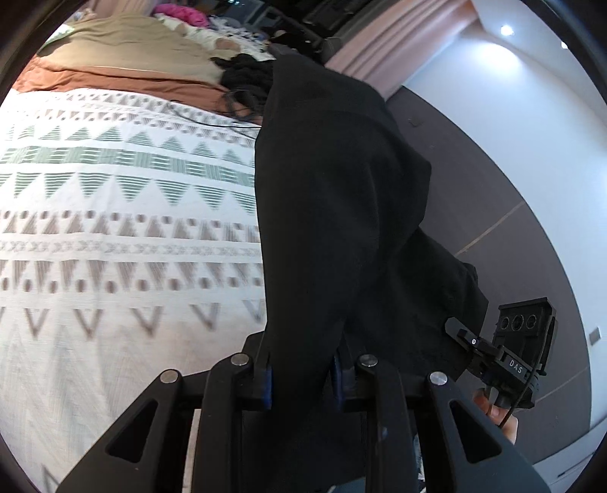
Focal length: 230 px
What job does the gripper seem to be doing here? It seems to be handling a piece of black cloth beside a bed, perhaps to fold it or put it down.
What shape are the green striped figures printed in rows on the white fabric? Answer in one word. Triangles
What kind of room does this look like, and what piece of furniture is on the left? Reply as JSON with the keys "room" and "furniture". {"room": "bedroom", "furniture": "bed"}
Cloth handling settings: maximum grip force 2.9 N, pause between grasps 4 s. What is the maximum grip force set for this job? The maximum grip force is set to 2.9 N.
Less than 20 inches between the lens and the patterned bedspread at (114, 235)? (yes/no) yes
